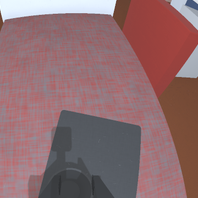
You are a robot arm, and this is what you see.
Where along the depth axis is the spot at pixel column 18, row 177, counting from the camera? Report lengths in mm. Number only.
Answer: 278
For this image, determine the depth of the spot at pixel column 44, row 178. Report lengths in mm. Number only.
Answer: 289
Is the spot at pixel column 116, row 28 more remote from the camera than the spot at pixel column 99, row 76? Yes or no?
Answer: Yes.
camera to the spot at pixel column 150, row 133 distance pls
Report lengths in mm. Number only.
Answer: 405
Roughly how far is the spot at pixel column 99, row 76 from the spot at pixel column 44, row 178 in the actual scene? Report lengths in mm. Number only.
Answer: 325
